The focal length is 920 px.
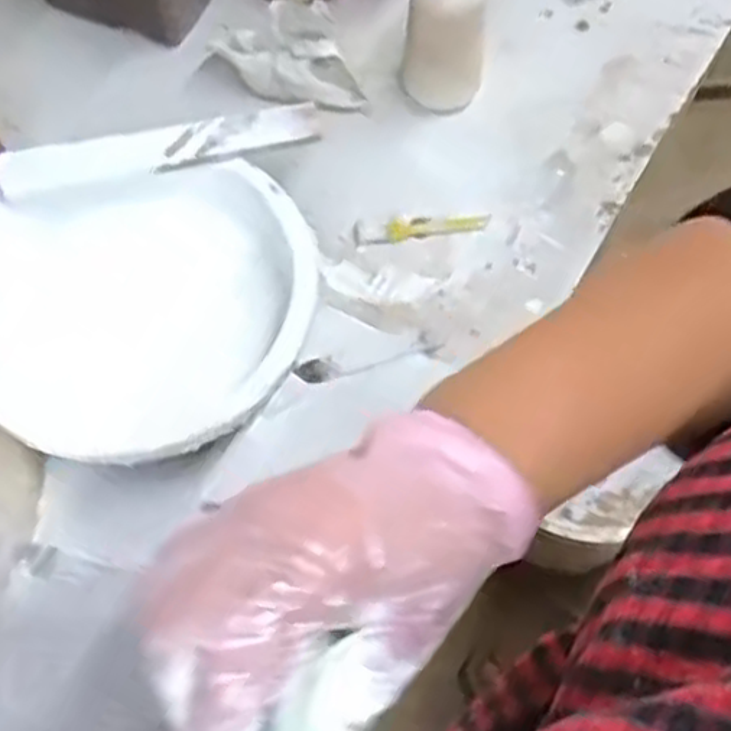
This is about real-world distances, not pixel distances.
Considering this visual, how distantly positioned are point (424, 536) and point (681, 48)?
0.644m

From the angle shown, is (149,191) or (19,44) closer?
(149,191)

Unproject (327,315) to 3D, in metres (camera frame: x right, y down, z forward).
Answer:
(-0.026, -0.033, 0.660)

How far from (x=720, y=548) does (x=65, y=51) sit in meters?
0.724

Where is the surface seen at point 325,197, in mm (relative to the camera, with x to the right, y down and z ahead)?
(-28, -121, 709)

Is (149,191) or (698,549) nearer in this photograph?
(698,549)

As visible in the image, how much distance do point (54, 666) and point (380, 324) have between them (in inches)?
15.79

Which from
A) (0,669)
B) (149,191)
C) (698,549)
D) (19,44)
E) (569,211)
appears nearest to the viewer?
(698,549)

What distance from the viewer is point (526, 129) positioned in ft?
2.449

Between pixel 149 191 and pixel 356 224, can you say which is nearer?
pixel 149 191

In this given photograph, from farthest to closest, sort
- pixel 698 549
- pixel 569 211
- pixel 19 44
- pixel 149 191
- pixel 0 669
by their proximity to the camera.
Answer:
pixel 19 44, pixel 569 211, pixel 149 191, pixel 0 669, pixel 698 549

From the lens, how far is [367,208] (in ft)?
2.328

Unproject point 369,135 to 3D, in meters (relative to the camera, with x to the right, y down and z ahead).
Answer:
(0.005, -0.172, 0.736)

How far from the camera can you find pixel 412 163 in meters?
0.727

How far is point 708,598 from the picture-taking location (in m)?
0.217

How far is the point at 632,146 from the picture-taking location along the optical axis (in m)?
0.729

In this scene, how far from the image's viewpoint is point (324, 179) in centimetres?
71.3

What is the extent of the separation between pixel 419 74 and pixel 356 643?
57.5 cm

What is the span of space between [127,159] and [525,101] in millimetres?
320

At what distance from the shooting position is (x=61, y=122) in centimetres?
76.8

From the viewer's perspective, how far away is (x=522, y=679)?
39.2 centimetres

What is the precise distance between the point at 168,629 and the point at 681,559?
0.451 feet

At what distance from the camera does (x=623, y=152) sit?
2.398 feet
